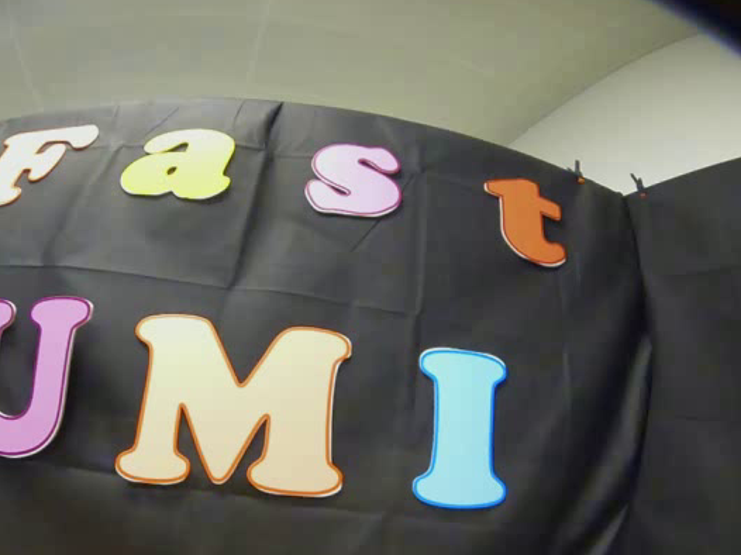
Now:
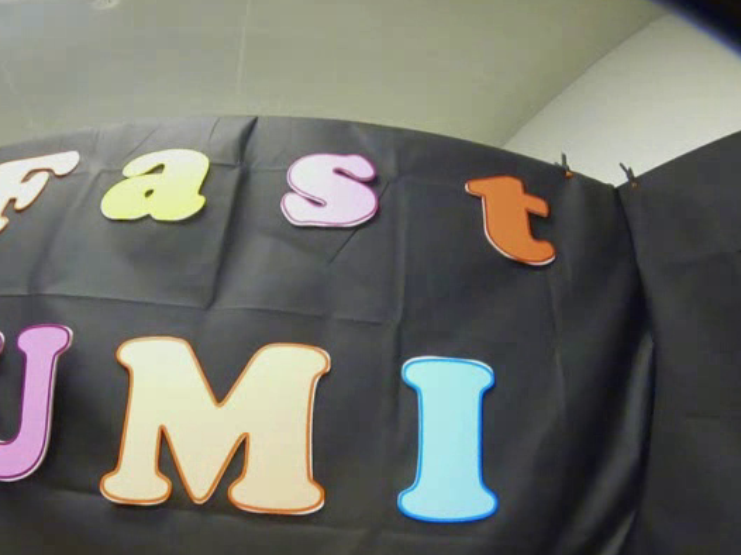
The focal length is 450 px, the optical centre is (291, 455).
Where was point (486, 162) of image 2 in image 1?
[504, 163]
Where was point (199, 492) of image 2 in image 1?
[218, 472]
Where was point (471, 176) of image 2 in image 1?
[490, 176]
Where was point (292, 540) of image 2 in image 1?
[308, 522]
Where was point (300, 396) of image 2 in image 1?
[321, 380]
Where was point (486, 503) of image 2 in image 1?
[496, 492]
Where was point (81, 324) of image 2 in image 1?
[100, 298]
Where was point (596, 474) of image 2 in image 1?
[595, 468]
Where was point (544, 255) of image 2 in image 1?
[556, 257]
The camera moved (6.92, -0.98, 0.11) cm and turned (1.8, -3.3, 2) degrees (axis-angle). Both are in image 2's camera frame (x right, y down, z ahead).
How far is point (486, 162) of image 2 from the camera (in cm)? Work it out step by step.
Same point in image 1: (504, 163)
Lens distortion: too large to triangulate
Depth ~ 75.7 cm
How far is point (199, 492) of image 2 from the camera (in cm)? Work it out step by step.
Same point in image 1: (218, 472)
Lens distortion: small
Corrected for the turn = (218, 472) rotated by (-1.8, 3.3, -2) degrees = (245, 488)
Parallax in x = 245 - 199 = 46 px
Pixels from centre = 245 - 291 = -46 px
Depth = (focal length * move right - pixels from centre * move ahead) / parallax = (450 * 6.92 - (-46) * 0.11) / 46 = (3114 - (-5.06)) / 46 = 3119.06 / 46 = 67.8 cm
